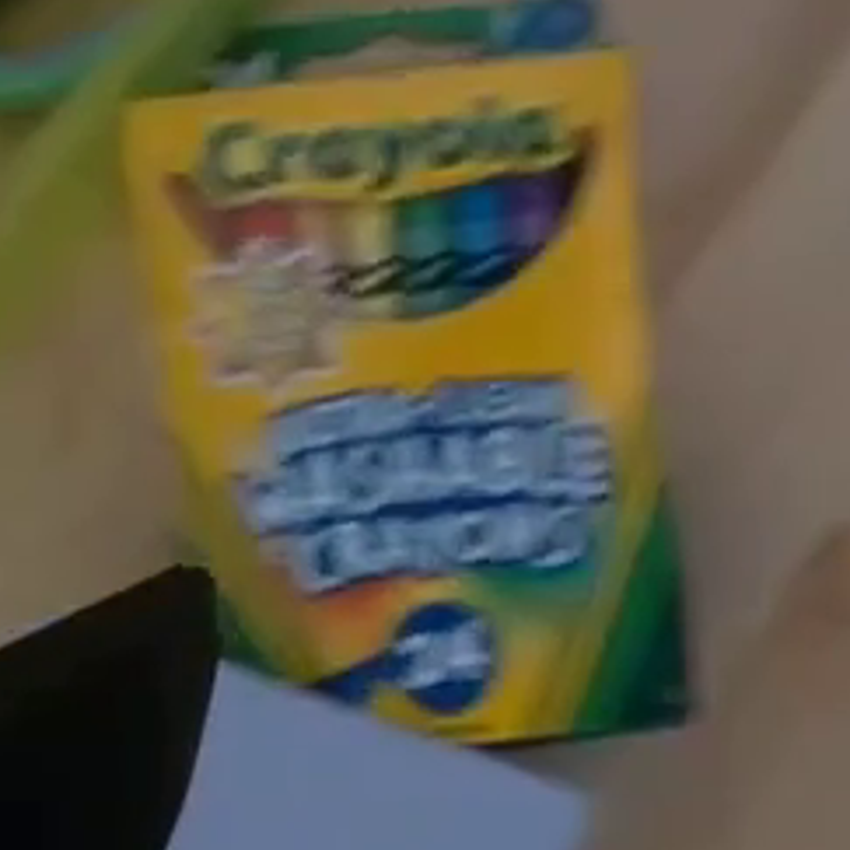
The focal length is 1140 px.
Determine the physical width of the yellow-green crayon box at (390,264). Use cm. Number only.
6.9

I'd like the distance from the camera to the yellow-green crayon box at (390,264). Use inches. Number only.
6.4

